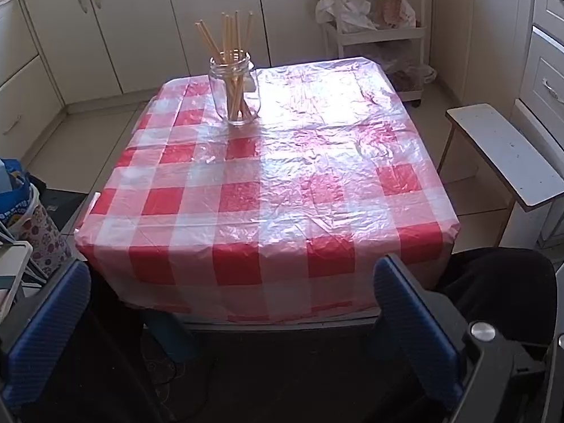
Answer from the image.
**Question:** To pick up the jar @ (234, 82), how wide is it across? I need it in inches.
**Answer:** Approximately 3.2 in

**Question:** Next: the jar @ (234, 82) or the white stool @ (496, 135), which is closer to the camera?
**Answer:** The jar

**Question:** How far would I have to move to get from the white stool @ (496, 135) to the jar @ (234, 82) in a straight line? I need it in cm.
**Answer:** Approximately 67.2 cm

